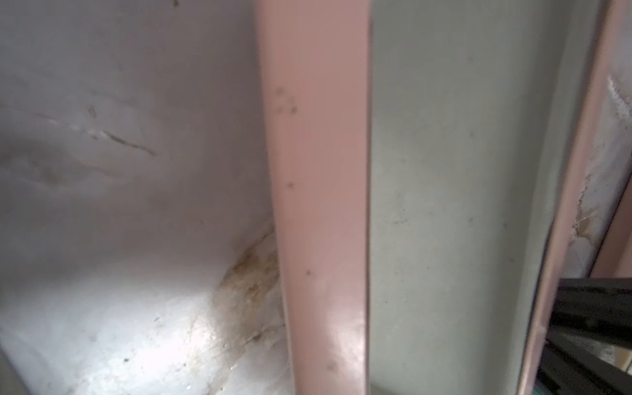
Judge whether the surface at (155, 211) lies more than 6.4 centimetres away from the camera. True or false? true
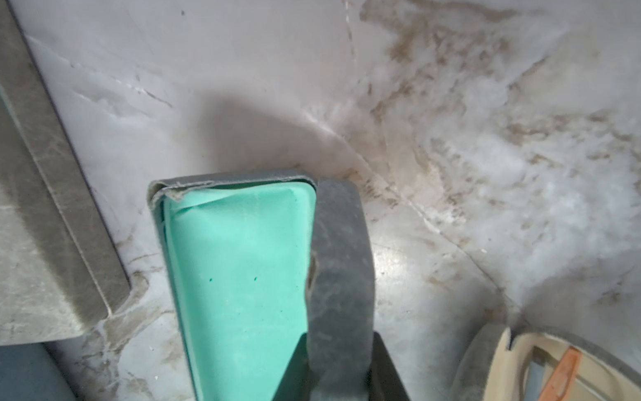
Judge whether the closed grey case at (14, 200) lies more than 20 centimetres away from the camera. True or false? false
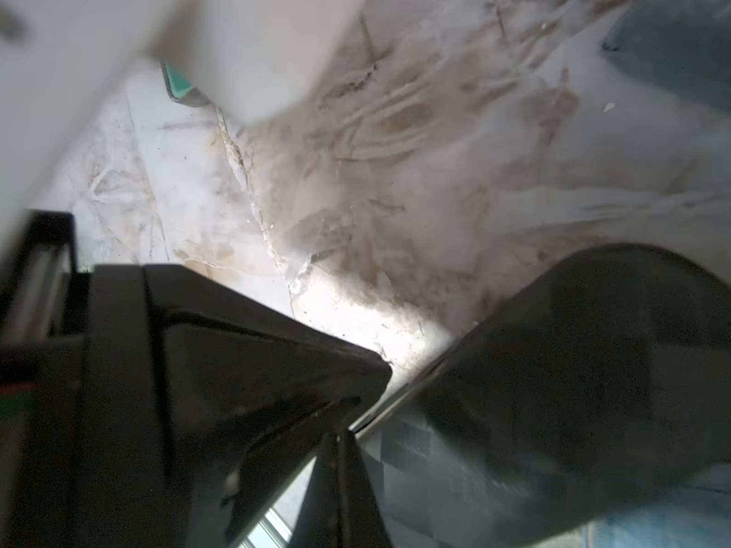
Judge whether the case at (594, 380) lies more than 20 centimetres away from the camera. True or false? false
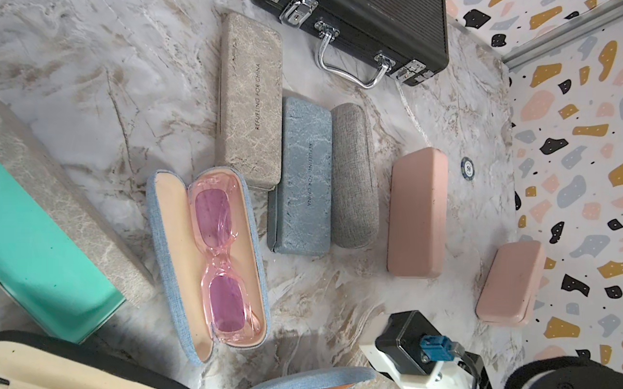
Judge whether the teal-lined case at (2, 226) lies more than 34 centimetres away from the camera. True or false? false
